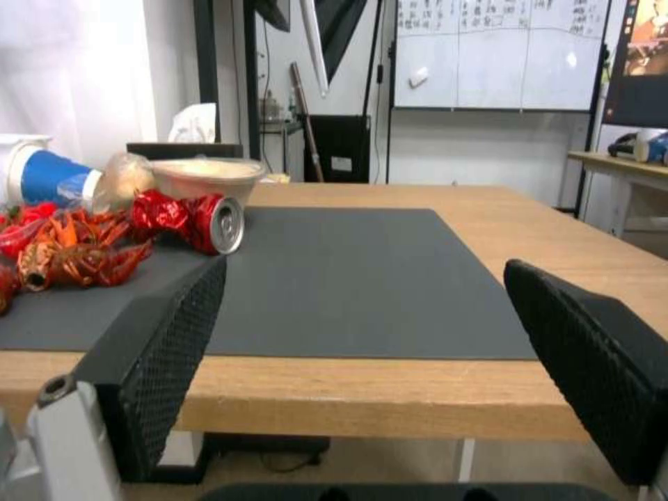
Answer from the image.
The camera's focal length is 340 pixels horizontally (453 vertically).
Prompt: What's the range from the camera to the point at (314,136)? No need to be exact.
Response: 284 centimeters

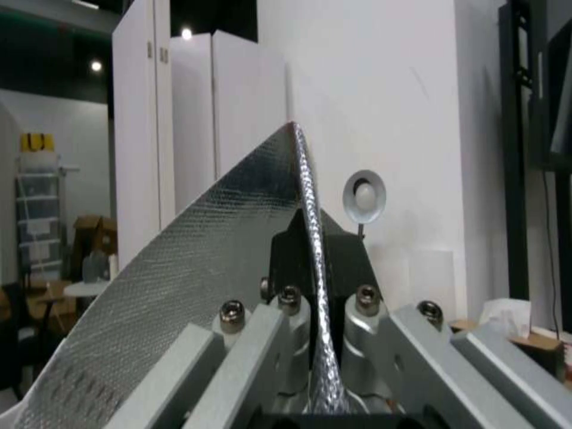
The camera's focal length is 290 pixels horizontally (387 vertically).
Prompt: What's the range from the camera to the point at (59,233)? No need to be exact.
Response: 308 centimeters

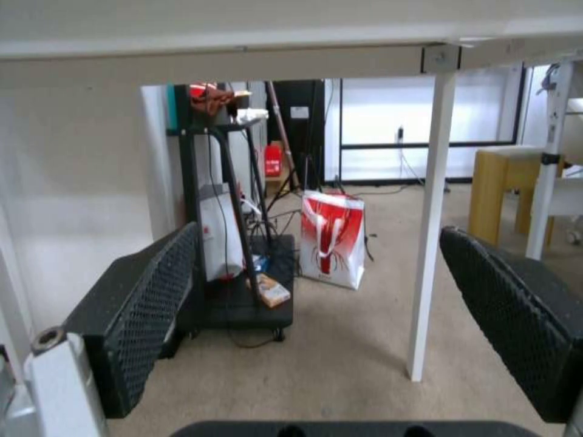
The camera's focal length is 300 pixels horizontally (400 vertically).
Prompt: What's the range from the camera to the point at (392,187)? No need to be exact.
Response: 295 centimeters

